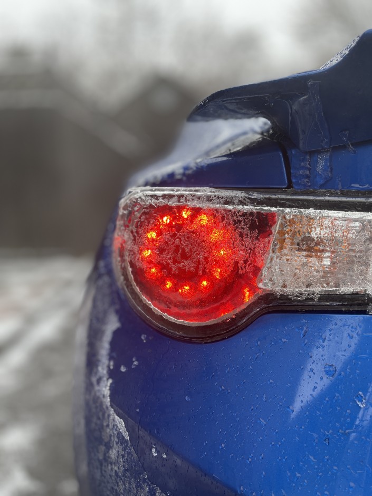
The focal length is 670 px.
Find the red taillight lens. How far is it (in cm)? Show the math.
Location: (197, 258)
Edges: (122, 264), (266, 253)
Span in pixels = √((266 − 122)² + (264 − 253)²) = 144 px
Actual span ≈ 18.0 cm
Depth = focal length × actual span / span in pixels = 670 × 18.0 / 144 = 83.8 cm
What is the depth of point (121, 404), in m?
0.846
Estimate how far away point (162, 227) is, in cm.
83.6
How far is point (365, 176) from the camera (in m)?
0.827
